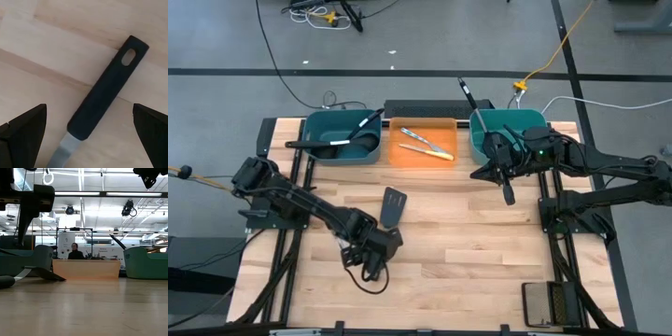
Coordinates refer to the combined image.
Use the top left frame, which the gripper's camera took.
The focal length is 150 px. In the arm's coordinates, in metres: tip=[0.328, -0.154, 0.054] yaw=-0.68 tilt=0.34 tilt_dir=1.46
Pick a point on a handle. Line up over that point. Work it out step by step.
Handle: pixel (106, 94)
Spot straight below the gripper: (95, 101)
Offset right in the picture: about 0.010 m
Offset up in the picture: about 0.008 m
Picture right, in the arm's axes = (cos(yaw), sin(yaw)) = (cos(-0.68), sin(-0.68)) = (0.778, -0.629)
Picture up, in the arm's axes = (-sin(yaw), cos(yaw)) = (0.629, 0.778)
Move = offset right * picture right + offset up * picture up = 0.010 * (0.778, -0.629) + 0.008 * (0.629, 0.778) = (0.013, 0.000) m
New position = tip + move = (0.328, -0.154) + (0.013, 0.000) = (0.341, -0.154) m
Distance to move = sqrt(0.013^2 + 0.000^2) = 0.013 m
Already lined up (within 0.02 m)? 0.013 < 0.02, so yes
